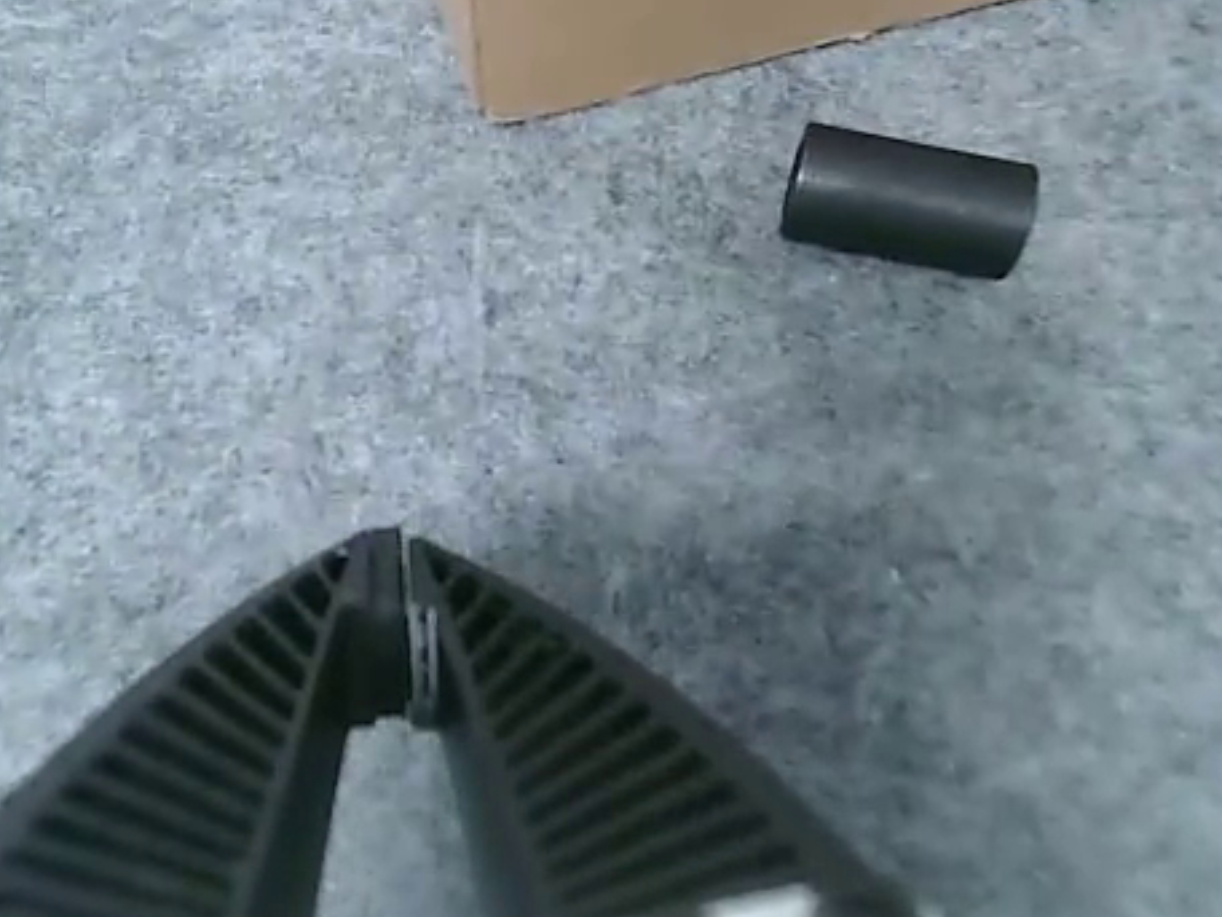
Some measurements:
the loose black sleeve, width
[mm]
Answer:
Around 17mm
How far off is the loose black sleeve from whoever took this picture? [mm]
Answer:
Around 179mm
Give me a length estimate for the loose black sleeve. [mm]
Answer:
Around 35mm
